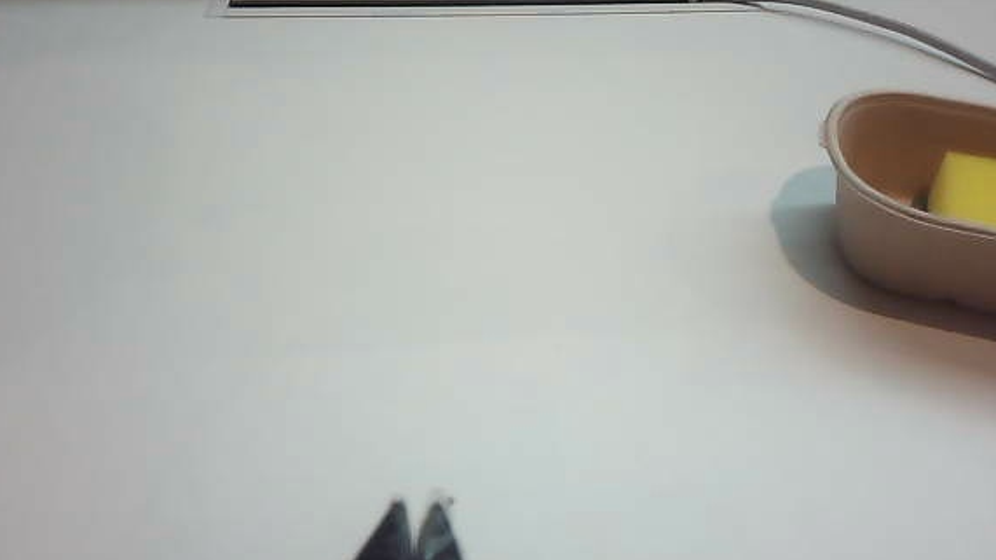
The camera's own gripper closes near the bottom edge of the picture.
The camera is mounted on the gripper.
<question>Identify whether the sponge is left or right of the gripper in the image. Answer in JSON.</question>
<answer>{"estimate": "right"}</answer>
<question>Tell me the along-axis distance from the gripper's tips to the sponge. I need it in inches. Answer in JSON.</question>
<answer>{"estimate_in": 9.2}</answer>
